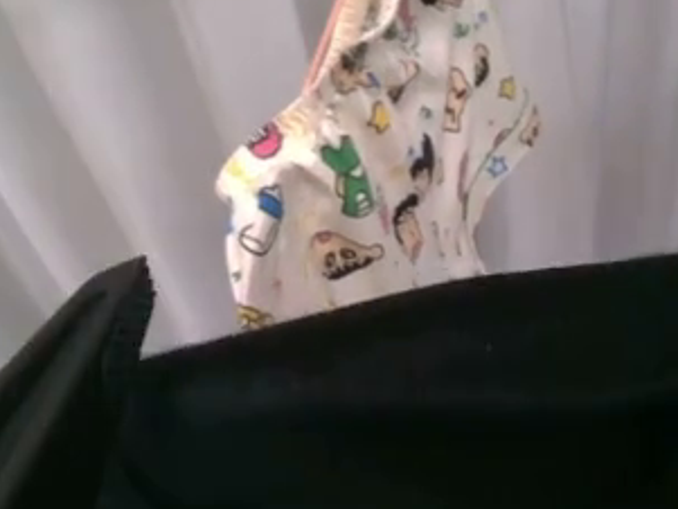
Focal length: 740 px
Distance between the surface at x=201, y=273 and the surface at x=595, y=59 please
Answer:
70.2cm.
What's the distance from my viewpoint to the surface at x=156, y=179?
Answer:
110.7cm.
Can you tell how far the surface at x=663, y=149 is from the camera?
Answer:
118.1cm.
